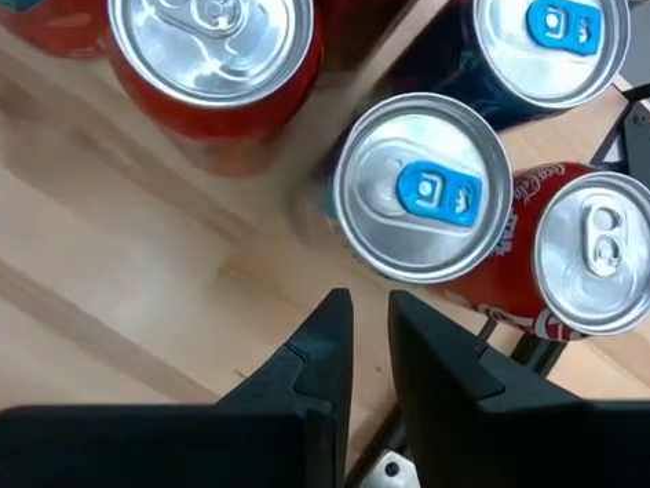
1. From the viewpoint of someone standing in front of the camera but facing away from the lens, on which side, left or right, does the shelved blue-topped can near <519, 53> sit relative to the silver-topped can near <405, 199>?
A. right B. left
A.
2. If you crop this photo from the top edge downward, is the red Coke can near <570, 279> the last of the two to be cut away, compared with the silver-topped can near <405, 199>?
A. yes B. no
A.
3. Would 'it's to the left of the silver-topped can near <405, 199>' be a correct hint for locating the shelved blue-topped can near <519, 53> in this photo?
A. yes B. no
B.
